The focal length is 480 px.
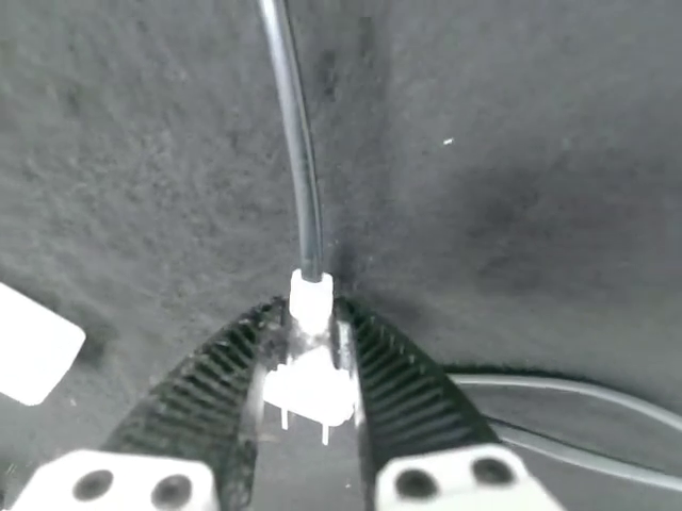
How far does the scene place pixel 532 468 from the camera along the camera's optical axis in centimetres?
18.2

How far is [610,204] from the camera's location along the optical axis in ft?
0.368

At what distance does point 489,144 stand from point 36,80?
4.11 inches

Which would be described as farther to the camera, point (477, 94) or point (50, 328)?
point (50, 328)

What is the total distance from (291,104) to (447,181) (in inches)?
1.62

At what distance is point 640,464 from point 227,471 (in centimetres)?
16.3

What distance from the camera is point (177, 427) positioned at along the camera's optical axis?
86 millimetres

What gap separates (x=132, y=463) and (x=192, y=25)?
83 mm

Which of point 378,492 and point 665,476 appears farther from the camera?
point 665,476

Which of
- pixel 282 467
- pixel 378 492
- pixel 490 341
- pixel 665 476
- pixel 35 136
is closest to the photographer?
pixel 378 492

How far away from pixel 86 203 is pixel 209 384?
6.8 cm

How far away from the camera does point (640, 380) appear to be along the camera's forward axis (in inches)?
5.76

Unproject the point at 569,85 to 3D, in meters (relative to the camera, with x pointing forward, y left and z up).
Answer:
(0.097, -0.047, 0.033)

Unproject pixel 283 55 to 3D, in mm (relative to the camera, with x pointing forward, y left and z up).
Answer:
(93, 10, 37)

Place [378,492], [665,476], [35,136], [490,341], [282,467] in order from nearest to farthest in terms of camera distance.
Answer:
[378,492] < [35,136] < [490,341] < [665,476] < [282,467]

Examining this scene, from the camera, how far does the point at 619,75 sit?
95 millimetres

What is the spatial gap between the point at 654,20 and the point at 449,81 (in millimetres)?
38

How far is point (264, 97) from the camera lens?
10.7 cm

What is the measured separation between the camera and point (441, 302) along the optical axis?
137mm

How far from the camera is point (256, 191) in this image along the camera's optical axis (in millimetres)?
123

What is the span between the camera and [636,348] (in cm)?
13.9

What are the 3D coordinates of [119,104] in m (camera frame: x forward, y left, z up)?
(0.113, 0.050, 0.034)

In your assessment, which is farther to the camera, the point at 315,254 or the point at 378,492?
the point at 315,254
